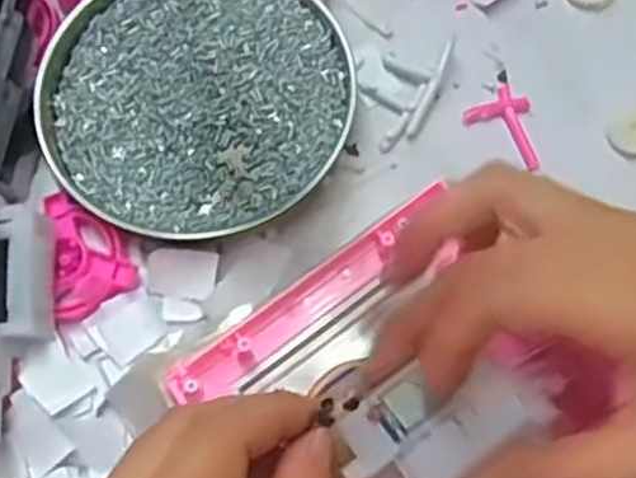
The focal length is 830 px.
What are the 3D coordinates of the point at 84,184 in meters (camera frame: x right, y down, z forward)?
(-0.102, -0.024, 0.362)

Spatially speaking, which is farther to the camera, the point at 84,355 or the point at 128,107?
the point at 128,107

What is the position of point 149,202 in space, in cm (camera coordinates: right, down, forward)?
(-7.4, -1.6, 36.2)

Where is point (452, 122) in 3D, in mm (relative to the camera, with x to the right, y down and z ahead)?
(62, -53, 384)

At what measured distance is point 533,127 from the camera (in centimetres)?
38.5

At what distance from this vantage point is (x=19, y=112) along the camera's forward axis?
35.6 cm

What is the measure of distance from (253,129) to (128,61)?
67mm

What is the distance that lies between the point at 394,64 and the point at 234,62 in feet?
0.25

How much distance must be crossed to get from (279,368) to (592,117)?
0.613 ft

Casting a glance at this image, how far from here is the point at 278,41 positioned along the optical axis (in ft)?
1.24

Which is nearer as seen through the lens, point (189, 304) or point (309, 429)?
point (309, 429)

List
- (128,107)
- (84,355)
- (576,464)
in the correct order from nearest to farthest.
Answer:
(576,464)
(84,355)
(128,107)

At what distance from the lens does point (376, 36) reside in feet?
1.30

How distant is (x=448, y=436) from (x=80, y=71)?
23.6cm

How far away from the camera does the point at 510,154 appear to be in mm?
378

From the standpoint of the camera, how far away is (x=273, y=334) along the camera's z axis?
32.4 centimetres

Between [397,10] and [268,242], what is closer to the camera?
[268,242]

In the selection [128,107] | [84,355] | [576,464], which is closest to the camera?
[576,464]

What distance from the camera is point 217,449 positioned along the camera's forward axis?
226mm

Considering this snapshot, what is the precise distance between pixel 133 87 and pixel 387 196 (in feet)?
0.41

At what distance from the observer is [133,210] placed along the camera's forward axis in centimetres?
35.9

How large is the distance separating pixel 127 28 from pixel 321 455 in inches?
8.95

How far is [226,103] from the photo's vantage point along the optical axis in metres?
0.38
